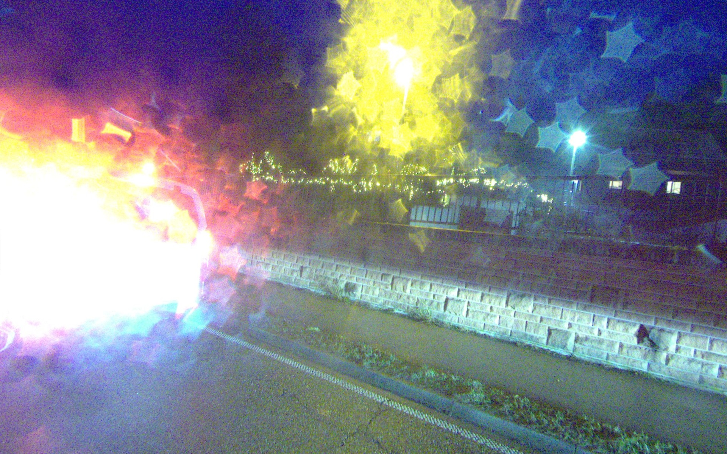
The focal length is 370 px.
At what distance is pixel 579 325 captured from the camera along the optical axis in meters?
5.67

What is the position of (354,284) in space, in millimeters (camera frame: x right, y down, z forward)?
(-223, 958, 7827)

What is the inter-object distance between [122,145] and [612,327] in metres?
6.64

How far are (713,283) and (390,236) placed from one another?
490cm

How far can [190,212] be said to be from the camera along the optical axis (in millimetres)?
4349

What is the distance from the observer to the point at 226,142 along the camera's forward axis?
118 feet

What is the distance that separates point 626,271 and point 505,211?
1493 cm

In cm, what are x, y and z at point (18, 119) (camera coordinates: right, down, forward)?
(-2714, -887, 2925)

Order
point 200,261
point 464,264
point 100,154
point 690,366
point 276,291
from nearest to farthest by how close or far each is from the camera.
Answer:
point 100,154, point 200,261, point 690,366, point 464,264, point 276,291

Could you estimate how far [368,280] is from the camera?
7.71 m

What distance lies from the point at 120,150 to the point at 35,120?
64 cm

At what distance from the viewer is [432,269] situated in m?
7.01

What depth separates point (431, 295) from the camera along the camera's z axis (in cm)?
694

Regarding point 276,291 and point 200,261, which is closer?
point 200,261

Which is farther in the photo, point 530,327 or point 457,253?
point 457,253

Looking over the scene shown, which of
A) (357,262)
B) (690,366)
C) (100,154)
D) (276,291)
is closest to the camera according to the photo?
(100,154)

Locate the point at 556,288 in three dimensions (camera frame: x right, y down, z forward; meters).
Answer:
(3.01, 0.78, 5.90)

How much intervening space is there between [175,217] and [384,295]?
4.33 metres

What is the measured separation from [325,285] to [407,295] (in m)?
2.00

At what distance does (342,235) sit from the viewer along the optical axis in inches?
321

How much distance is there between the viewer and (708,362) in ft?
16.0

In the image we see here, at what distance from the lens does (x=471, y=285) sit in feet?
21.5

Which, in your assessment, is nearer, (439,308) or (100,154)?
(100,154)
